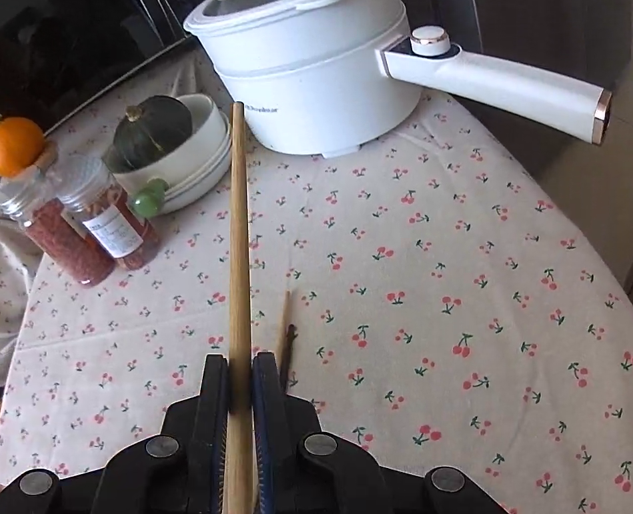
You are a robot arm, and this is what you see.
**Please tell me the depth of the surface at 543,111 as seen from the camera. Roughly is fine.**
Its depth is about 10 inches.

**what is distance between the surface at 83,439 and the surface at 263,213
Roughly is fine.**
It comes to 11 inches.

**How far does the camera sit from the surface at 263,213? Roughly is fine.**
16 inches or so.

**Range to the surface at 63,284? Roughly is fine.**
It's 17 inches away.

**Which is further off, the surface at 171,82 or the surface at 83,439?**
The surface at 171,82, by depth.

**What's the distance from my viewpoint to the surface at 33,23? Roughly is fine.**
It's roughly 15 inches from the lens.

